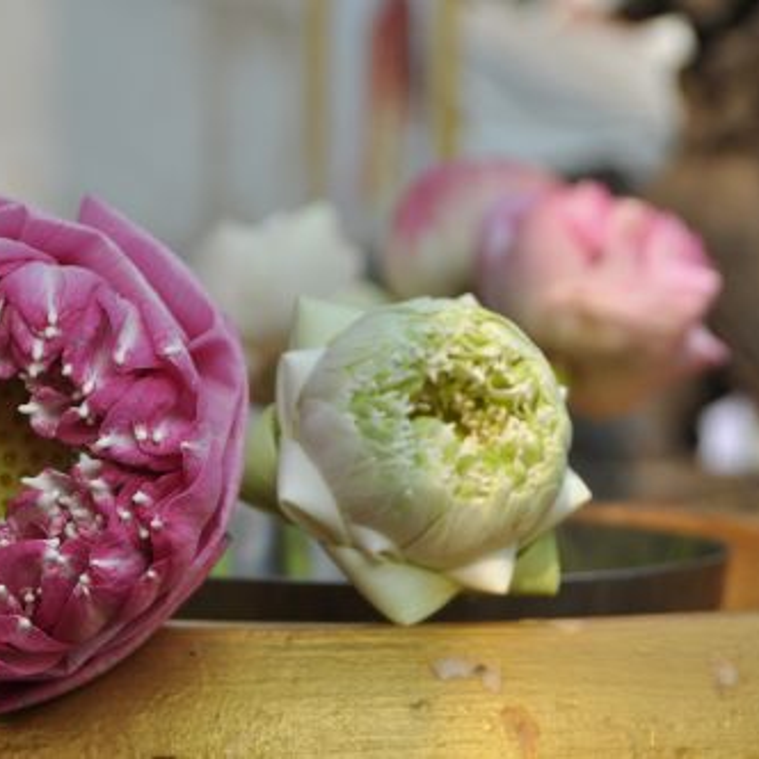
The distance separating the pink bud in background near (602, 291) and the round tray near (581, 590) is roughly 17.1 cm.
The distance from the camera to the white lotus flower near (421, 453) is 46.9 cm.
The photo places the pink bud in background near (602, 291) at a depth of 67.7 cm.
The distance from the camera to the blurred white flower near (277, 277) is 67.6 cm.
Seen from the camera, the round tray near (581, 590) lies at a depth of 52.1 cm.
